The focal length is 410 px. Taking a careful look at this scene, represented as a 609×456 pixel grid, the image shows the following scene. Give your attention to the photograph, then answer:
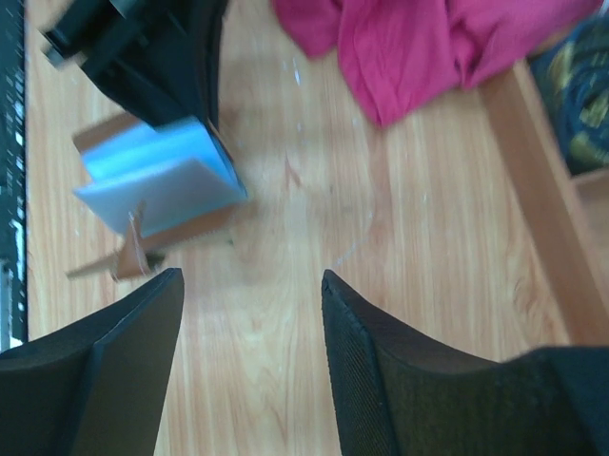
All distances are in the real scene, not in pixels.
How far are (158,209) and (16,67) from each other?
18.6 centimetres

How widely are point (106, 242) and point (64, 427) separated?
256mm

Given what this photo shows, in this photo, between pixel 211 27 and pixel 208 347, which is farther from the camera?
pixel 208 347

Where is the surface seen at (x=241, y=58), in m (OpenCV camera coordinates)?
(-0.048, -0.128, 0.304)

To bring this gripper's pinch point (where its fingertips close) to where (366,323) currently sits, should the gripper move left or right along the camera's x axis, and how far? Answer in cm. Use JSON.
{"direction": "right", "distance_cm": 3.5}

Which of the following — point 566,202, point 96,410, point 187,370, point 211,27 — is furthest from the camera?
point 187,370

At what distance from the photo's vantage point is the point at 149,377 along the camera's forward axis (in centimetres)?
10.6

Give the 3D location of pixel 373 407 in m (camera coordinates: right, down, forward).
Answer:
(0.013, 0.033, 0.078)

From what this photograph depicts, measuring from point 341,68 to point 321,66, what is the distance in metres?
0.016

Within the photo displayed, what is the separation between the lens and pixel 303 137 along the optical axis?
30.1cm

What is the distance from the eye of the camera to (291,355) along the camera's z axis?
0.290 meters

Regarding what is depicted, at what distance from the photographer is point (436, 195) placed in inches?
11.86

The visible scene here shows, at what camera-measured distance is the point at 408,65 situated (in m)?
0.289

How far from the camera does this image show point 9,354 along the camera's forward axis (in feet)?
0.233

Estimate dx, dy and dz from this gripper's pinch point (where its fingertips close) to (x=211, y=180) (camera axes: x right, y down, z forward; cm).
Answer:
(-3.5, -4.8, 9.4)

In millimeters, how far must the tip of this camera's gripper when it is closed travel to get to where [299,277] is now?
148

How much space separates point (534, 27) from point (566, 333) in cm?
20.0

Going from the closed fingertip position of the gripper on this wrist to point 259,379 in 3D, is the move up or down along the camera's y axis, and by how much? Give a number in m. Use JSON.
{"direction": "down", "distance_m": 0.089}

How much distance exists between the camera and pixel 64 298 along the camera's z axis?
0.287 m

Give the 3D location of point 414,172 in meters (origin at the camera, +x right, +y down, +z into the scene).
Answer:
(0.078, -0.040, 0.302)

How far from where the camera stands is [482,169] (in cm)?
30.4

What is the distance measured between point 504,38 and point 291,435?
0.953ft

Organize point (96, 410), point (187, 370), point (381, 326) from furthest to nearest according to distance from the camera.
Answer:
1. point (187, 370)
2. point (381, 326)
3. point (96, 410)

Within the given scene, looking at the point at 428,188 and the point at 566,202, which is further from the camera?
the point at 428,188

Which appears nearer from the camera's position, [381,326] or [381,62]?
[381,326]

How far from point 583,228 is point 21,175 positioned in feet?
1.259

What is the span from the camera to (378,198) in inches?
11.81
